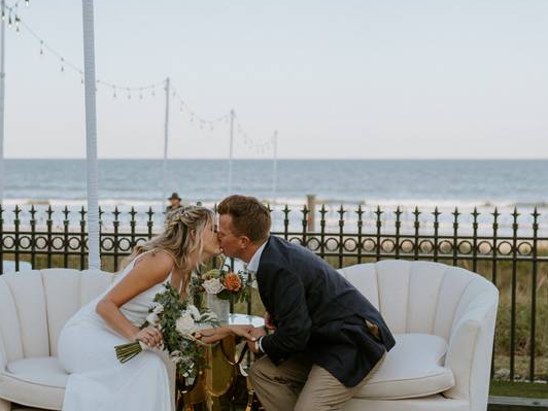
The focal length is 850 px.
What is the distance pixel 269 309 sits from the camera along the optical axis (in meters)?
4.55

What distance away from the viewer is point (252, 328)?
4.74 meters

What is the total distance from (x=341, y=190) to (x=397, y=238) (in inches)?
2108

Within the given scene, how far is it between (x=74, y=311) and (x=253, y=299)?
781 cm

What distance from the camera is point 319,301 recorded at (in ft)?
14.8

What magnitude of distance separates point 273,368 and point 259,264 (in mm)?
710

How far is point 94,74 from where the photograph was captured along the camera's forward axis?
19.6 feet

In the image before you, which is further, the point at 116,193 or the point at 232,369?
the point at 116,193

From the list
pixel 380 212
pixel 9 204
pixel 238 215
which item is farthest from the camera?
pixel 9 204

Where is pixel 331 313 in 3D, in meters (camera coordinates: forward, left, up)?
(4.50, -0.30, -0.57)

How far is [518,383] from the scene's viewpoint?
7097 millimetres

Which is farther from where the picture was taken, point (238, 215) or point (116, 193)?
point (116, 193)

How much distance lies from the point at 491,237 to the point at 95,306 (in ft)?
10.7

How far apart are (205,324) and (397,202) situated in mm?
46432

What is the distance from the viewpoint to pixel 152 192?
54319mm

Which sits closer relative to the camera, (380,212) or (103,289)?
(103,289)

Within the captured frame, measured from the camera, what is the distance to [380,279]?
5.74 m

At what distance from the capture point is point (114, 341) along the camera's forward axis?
4.44 metres

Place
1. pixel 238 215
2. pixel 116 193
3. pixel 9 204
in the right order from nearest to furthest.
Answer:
pixel 238 215 < pixel 9 204 < pixel 116 193

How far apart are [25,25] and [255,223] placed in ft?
30.1

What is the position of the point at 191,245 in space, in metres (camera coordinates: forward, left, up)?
(4.68, 0.46, -0.22)

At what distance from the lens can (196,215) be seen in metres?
4.69

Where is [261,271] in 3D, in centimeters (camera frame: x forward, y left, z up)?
(440, 7, -34)
